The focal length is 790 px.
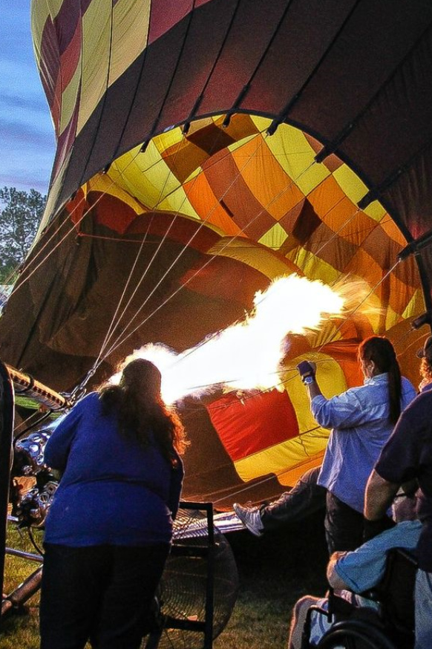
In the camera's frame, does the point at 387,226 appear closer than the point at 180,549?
No

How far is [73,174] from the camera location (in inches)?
158

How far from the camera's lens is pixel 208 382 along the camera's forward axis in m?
4.44

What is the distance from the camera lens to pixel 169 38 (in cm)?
383

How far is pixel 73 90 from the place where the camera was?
4.93 m

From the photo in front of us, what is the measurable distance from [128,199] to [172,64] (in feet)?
7.93

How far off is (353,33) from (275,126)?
1.68 feet

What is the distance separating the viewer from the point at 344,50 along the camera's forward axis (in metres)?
3.30

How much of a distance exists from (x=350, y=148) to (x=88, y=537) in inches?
76.4

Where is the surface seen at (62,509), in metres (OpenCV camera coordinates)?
(-0.40, 0.48, 2.12)

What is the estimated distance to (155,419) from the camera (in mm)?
2226

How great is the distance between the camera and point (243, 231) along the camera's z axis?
6112 mm

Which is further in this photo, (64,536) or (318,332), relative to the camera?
(318,332)

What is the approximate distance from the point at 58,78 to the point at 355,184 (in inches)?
90.6

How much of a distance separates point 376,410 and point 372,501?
0.77 metres

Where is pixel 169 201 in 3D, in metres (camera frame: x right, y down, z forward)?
(-0.36, -0.96, 6.20)

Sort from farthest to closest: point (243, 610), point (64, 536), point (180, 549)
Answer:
point (243, 610) > point (180, 549) > point (64, 536)

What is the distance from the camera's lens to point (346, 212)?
5.77 meters

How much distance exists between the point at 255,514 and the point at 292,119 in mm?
1792

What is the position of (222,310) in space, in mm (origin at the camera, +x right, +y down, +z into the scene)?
(43, -94, 5372)

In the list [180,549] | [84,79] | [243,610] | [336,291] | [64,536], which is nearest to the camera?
[64,536]

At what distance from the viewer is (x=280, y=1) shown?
3487 millimetres

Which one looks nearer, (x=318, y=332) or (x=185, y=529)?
(x=185, y=529)
